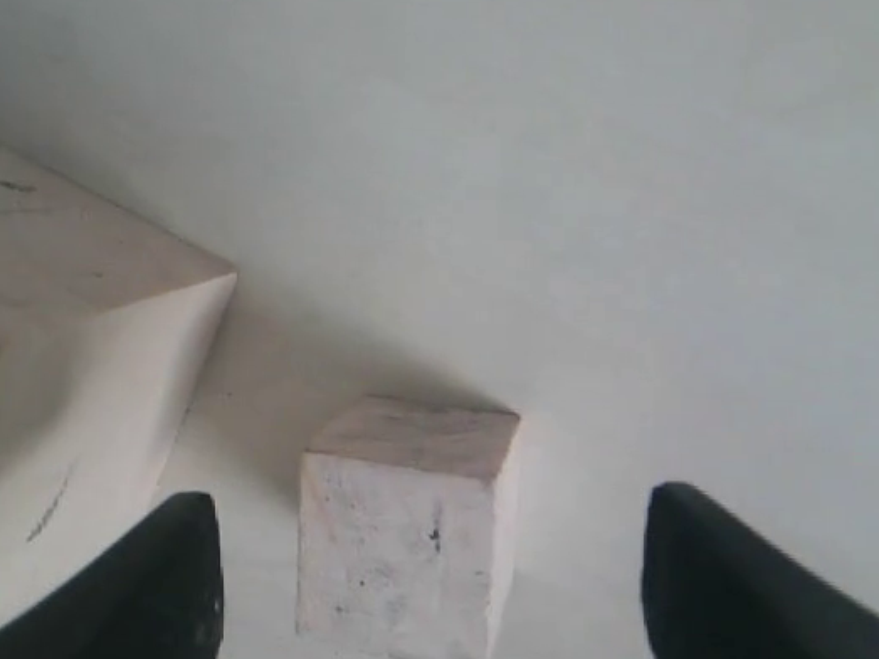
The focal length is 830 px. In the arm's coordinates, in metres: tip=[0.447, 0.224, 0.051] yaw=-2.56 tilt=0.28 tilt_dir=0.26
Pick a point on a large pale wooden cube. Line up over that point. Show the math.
Large pale wooden cube: at (52, 321)
Going straight down, the gripper lands at: (481, 444)
Offset right in the image ~ -0.068 m
Offset up in the image ~ 0.026 m
Image right, in the arm's axes = (cos(yaw), sin(yaw)) = (cos(-2.56), sin(-2.56)) = (-0.836, -0.549)
Image up, in the arm's axes = (-sin(yaw), cos(yaw)) = (0.549, -0.836)
Move = offset right * image right + offset up * image up = -0.068 * (-0.836, -0.549) + 0.026 * (0.549, -0.836) = (0.071, 0.016) m
Goal = tip + move = (0.447, 0.224) + (0.071, 0.016) = (0.518, 0.240) m
Distance to move = sqrt(0.071**2 + 0.016**2) = 0.073 m
Lined up already (within 0.02 m)? 0.073 >= 0.02, so no
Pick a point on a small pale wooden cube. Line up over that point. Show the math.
Small pale wooden cube: at (409, 485)
Going straight down, the gripper lands at: (481, 444)
Offset right in the image ~ -0.012 m
Offset up in the image ~ -0.006 m
Image right, in the arm's axes = (cos(yaw), sin(yaw)) = (cos(-2.56), sin(-2.56)) = (-0.836, -0.549)
Image up, in the arm's axes = (-sin(yaw), cos(yaw)) = (0.549, -0.836)
Move = offset right * image right + offset up * image up = -0.012 * (-0.836, -0.549) + (-0.006) * (0.549, -0.836) = (0.007, 0.012) m
Goal = tip + move = (0.447, 0.224) + (0.007, 0.012) = (0.454, 0.236) m
Distance to move = sqrt(0.007**2 + 0.012**2) = 0.014 m
Lined up already (within 0.02 m)? 0.014 < 0.02, so yes
